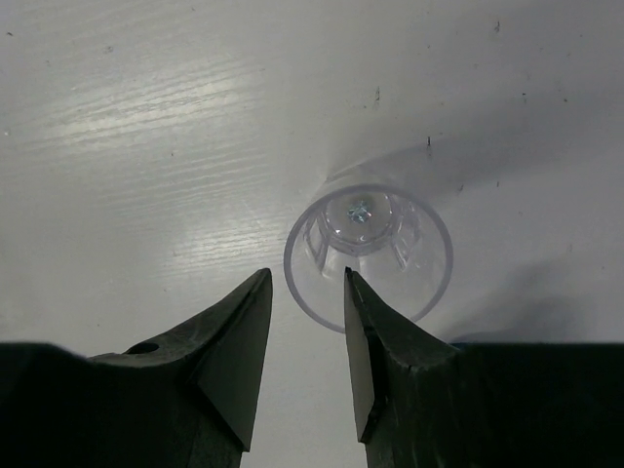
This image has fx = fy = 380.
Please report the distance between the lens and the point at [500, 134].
19.2 cm
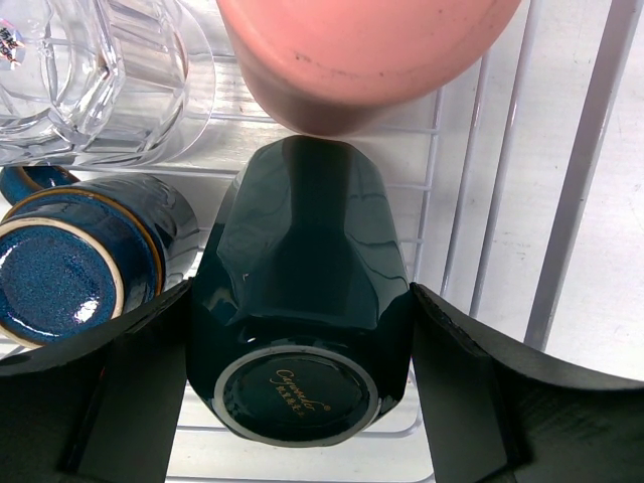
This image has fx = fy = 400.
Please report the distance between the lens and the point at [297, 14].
6.7 cm
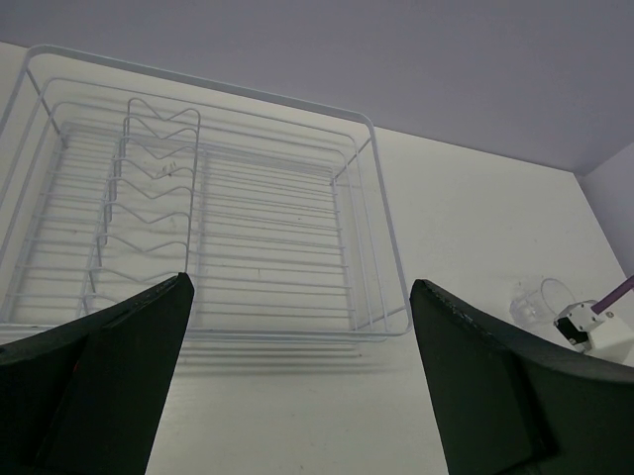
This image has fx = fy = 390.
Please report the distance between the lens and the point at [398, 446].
44.1 cm
